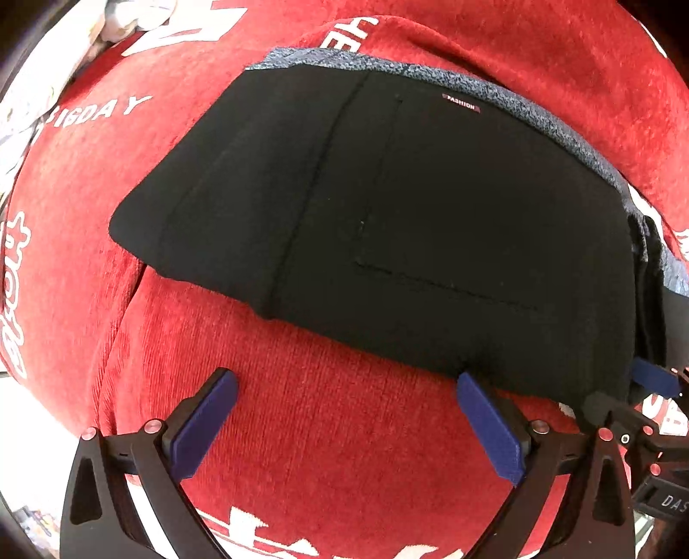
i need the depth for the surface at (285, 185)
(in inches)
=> 4.1
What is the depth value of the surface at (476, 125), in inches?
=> 4.3
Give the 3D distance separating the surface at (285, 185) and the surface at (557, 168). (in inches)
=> 6.1
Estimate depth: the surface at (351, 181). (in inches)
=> 4.1
